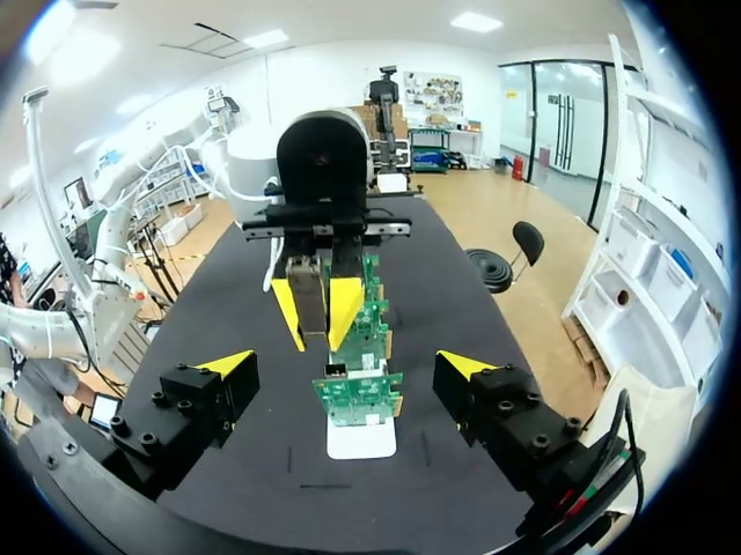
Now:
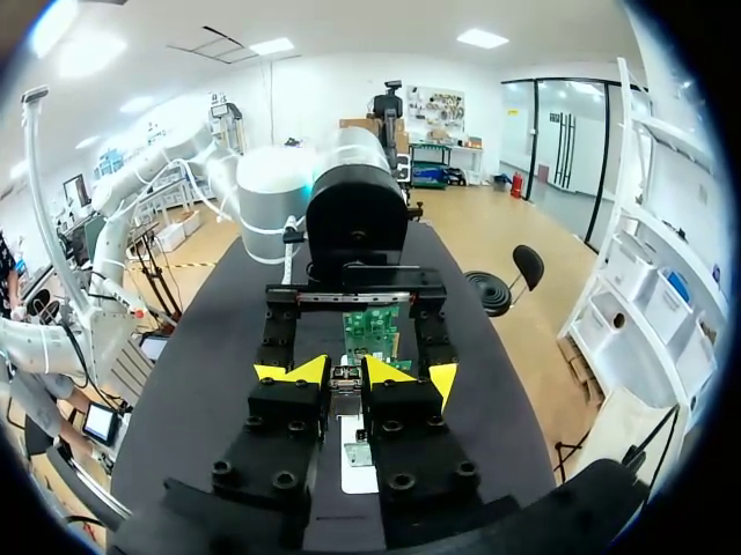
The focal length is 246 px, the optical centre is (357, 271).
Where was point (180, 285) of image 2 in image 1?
[183, 275]
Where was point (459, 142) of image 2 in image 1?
[458, 126]
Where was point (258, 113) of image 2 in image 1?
[255, 106]
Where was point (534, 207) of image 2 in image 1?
[536, 189]
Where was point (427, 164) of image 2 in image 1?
[427, 149]
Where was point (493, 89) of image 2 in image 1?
[491, 73]
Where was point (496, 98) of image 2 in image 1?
[494, 82]
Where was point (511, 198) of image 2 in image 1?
[512, 180]
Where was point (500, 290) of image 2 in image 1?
[501, 267]
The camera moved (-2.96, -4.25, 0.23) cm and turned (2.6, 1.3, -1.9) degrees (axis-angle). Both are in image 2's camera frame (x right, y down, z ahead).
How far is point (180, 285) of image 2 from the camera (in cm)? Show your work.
Match in image 1: (183, 275)
Lens distortion: too large to triangulate
Depth ≈ 185.2 cm
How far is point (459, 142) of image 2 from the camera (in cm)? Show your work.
Match in image 1: (458, 126)
Lens distortion: too large to triangulate
Depth ≈ 377.4 cm
